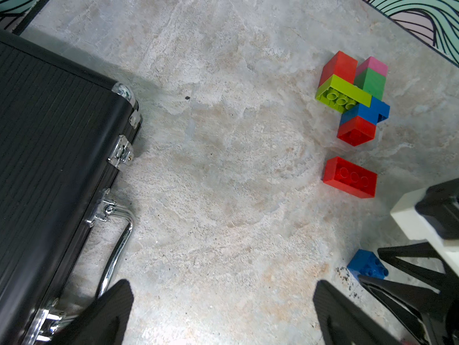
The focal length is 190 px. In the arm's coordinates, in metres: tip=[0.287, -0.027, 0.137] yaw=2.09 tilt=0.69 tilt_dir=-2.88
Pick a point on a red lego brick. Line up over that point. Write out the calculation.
Red lego brick: at (345, 175)
Going straight down, the gripper lands at: (199, 246)
Offset right in the image ≈ 0.189 m
Offset up in the image ≈ 0.079 m
Image right, in the arm's axes = (cos(yaw), sin(yaw)) = (cos(2.09), sin(2.09)) = (-0.496, 0.868)
Image up, in the arm's axes = (-sin(yaw), cos(yaw)) = (-0.868, -0.496)
Move = offset right × image right + offset up × image up = 0.189 × (-0.496, 0.868) + 0.079 × (-0.868, -0.496) = (-0.162, 0.125) m
Target = tip + move = (0.287, -0.027) + (-0.162, 0.125) = (0.125, 0.098) m
Length of the move = √((-0.162)² + 0.125²) = 0.205 m
Already lined up (within 0.02 m)? 0.205 ≥ 0.02, so no
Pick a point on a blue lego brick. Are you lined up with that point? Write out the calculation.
Blue lego brick: at (364, 265)
Going straight down, the gripper lands at: (199, 246)
Offset right in the image ≈ 0.204 m
Offset up in the image ≈ -0.026 m
Image right, in the arm's axes = (cos(yaw), sin(yaw)) = (cos(2.09), sin(2.09)) = (-0.496, 0.868)
Image up, in the arm's axes = (-sin(yaw), cos(yaw)) = (-0.868, -0.496)
Move = offset right × image right + offset up × image up = 0.204 × (-0.496, 0.868) + (-0.026) × (-0.868, -0.496) = (-0.079, 0.190) m
Target = tip + move = (0.287, -0.027) + (-0.079, 0.190) = (0.208, 0.163) m
Length of the move = √((-0.079)² + 0.190²) = 0.206 m
Lined up (within 0.02 m)? 0.206 ≥ 0.02, so no
